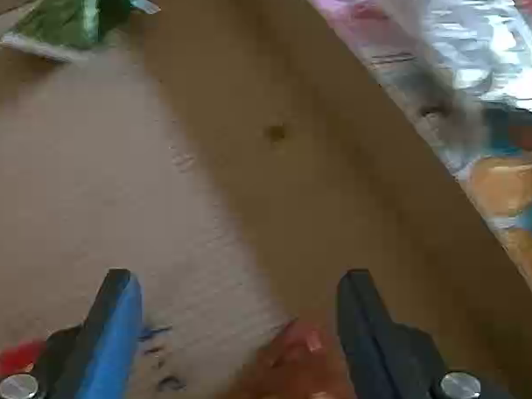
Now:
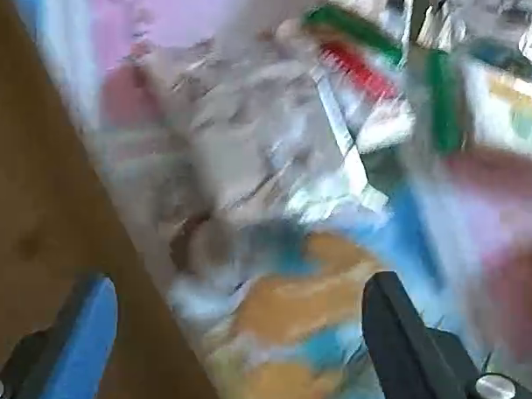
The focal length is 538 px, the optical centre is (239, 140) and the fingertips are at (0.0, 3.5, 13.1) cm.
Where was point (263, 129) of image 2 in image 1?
[480, 34]
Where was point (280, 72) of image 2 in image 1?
out of view
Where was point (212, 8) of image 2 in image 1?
out of view
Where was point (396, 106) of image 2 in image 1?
out of view
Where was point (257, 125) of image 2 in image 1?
[474, 32]
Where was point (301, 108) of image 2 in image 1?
[502, 20]
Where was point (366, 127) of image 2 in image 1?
out of view
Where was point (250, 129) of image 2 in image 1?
[470, 35]
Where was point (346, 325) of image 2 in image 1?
out of view
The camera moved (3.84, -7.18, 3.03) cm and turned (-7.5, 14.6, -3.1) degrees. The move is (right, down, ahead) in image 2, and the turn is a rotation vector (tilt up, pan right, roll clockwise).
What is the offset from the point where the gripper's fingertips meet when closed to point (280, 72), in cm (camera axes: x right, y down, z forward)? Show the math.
Same point in image 1: out of view, so can't triangulate
Estimated depth ≈ 23.2 cm
Right of the camera = (x − centre x) × depth ÷ focal length = (280 − 239) × 23.2 ÷ 538 = 1.8 cm
Down from the camera = (y − centre y) × depth ÷ focal length = (72 − 140) × 23.2 ÷ 538 = -2.9 cm
From the fingertips = (right, down, depth) − fingertips = (1.8, -2.9, 23.2) − (0.0, 3.5, 13.1) = (1.8, -6.4, 10.1) cm
Between the fingers? no
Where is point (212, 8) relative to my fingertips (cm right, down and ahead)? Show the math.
Same point in image 1: out of view, so can't triangulate
Estimated depth ≈ 25.8 cm
Right of the camera ≈ -1.4 cm
Down from the camera ≈ -6.5 cm
From the fingertips = (right, down, depth) − fingertips = (-1.4, -6.5, 25.8) − (0.0, 3.5, 13.1) = (-1.4, -10.0, 12.7) cm
Between the fingers? no
